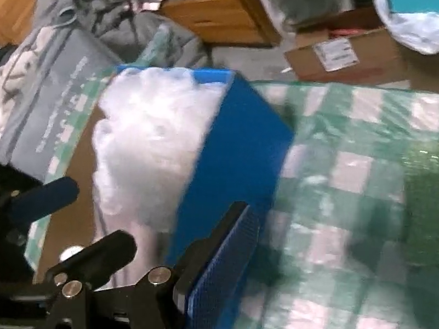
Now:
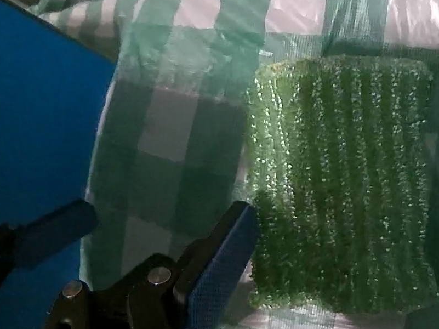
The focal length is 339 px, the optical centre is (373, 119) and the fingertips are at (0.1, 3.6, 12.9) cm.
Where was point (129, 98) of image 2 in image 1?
[319, 157]
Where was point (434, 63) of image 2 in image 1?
out of view
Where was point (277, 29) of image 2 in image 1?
[416, 127]
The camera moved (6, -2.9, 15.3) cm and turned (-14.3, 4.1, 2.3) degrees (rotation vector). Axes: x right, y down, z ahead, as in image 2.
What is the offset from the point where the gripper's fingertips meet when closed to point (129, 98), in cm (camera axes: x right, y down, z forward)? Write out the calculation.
Match in image 1: (319, 157)
Lens distortion: too large to triangulate
Depth ≈ 14.8 cm
Right of the camera ≈ -13.1 cm
Down from the camera ≈ -1.1 cm
From the fingertips = (right, down, depth) - fingertips = (-13.1, -1.1, 14.8) - (0.1, 3.6, 12.9) = (-13.2, -4.7, 1.9) cm
If I closed now, would that point be between the fingertips? no
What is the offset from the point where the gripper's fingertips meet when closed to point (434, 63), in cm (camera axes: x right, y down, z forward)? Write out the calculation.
Match in image 1: out of view, so can't triangulate
Depth ≈ 13.5 cm
Right of the camera = (x - centre x) * depth / focal length = (434 - 373) * 13.5 / 339 = 2.4 cm
Down from the camera = (y - centre y) * depth / focal length = (63 - 119) * 13.5 / 339 = -2.2 cm
From the fingertips = (right, down, depth) - fingertips = (2.4, -2.2, 13.5) - (0.1, 3.6, 12.9) = (2.3, -5.8, 0.6) cm
If I closed now, would that point be between the fingertips? no
